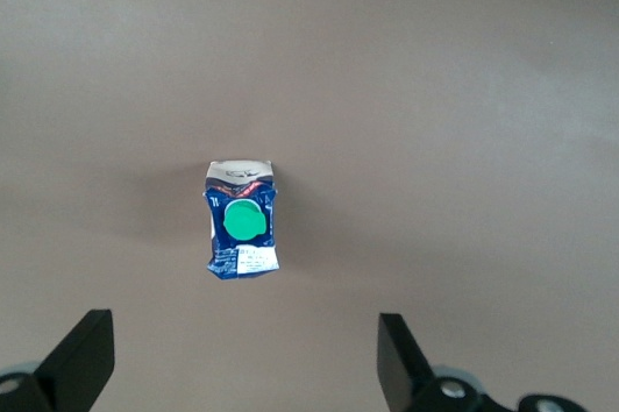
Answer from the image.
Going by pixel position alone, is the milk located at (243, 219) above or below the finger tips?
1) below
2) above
2
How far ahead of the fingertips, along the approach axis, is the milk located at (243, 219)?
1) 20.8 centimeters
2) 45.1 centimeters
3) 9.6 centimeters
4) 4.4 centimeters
1
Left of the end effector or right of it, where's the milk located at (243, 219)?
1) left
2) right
1
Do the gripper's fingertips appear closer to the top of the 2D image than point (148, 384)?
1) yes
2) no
1
